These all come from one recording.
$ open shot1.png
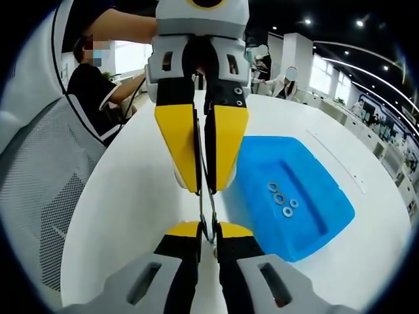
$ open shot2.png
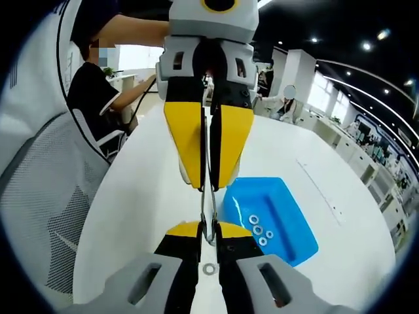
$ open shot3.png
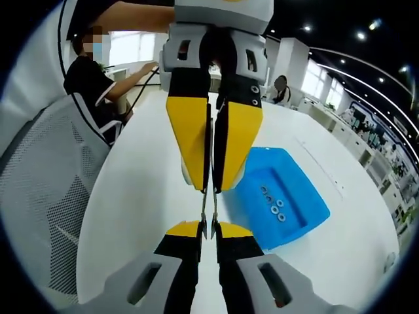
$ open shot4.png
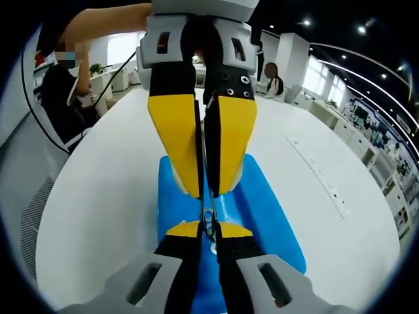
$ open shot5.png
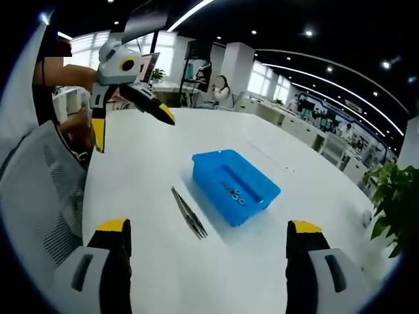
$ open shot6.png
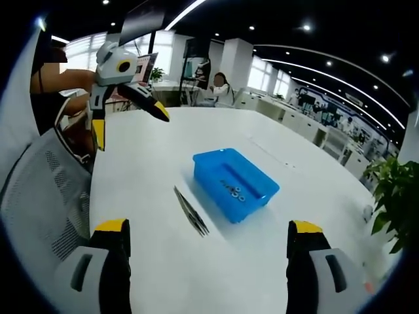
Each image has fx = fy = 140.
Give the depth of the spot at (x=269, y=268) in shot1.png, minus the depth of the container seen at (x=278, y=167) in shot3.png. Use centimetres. -22.2 cm
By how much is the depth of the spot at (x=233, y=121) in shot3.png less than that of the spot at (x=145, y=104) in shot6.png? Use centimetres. 17.2 cm
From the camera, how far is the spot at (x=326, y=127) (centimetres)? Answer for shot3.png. 211.7 cm
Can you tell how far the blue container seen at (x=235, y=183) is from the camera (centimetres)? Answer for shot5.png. 32.6 cm
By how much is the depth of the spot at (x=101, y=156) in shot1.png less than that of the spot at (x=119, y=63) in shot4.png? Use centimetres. 248.1 cm
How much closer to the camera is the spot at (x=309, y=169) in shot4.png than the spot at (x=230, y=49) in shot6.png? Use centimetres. 282.2 cm
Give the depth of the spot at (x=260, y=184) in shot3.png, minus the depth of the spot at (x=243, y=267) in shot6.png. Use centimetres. 7.9 cm
